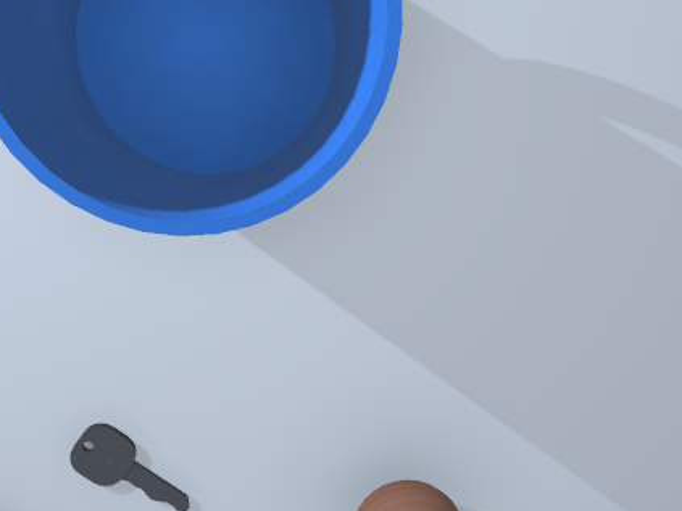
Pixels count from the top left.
Relative to the camera, the point at (565,308) sits at a depth of 31.5 centimeters.
The z-distance from the camera to the key at pixel (120,465) is 30.5 centimeters.
From the viewpoint of this photo, the mug at pixel (191,36) is 28.2 centimeters away.
Straight-line distance, the key at pixel (120,465) to the mug at pixel (191,36): 14.7 centimeters.
The camera is separated from the point at (197,452) by 31.1 centimeters.
